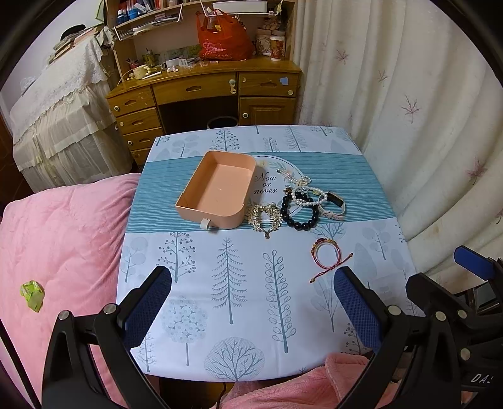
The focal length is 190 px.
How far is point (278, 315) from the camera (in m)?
0.296
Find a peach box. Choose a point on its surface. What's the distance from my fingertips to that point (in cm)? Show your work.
Where the fingertips would meet: at (249, 263), depth ≈ 13.1 cm
Peach box: at (215, 193), depth ≈ 43.2 cm
Forward = object depth - fingertip depth = 43.2 - 13.1 = 30.1 cm
Right of the fingertips ≈ -7.8 cm
Down from the fingertips ≈ -7.8 cm
Distance = √(forward² + right² + down²) = √(30.1² + (-7.8)² + (-7.8)²) = 32.1 cm
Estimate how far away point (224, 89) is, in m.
0.908
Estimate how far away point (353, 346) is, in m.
0.251
